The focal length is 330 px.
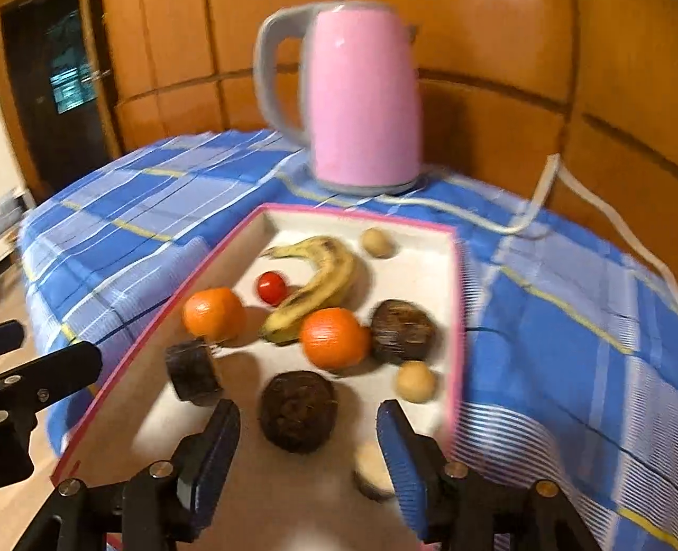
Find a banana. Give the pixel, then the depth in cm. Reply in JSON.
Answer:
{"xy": [320, 278], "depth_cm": 22.4}

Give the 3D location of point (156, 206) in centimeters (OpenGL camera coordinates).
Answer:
(-26.6, 11.1, -42.2)

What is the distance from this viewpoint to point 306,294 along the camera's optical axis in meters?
0.212

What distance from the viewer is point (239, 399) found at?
0.177m

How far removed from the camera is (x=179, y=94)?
31.33 inches

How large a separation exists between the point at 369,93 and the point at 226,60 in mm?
543

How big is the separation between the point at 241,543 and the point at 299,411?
7.5cm

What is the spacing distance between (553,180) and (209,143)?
70.0cm

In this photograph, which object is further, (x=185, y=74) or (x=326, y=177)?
(x=185, y=74)

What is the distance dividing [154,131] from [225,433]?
125.9 cm

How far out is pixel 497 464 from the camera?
5.21 inches

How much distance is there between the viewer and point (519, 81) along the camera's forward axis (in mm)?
348

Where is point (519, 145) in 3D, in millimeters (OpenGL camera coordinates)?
(269, 200, -402)

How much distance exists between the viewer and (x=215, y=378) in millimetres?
162

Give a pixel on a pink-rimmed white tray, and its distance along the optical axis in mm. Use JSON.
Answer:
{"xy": [114, 400], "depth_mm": 150}

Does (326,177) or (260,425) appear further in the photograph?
(326,177)

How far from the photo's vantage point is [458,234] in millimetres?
319

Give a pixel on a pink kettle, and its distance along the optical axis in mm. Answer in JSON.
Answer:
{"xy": [357, 93], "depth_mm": 318}

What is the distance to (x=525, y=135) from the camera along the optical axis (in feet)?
1.274

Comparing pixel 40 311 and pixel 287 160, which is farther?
pixel 287 160
